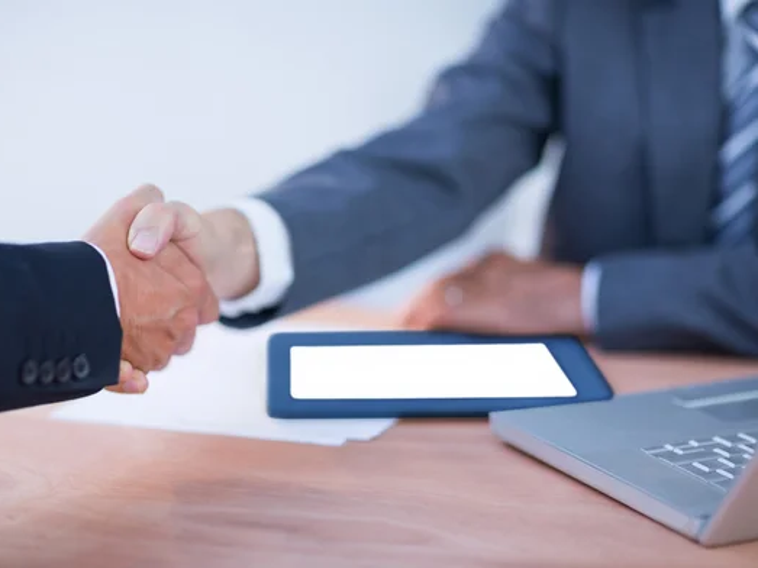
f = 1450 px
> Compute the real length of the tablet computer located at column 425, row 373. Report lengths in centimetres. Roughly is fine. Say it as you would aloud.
twenty-three centimetres
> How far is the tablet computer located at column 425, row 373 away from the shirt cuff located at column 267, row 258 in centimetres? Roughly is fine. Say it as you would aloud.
sixteen centimetres
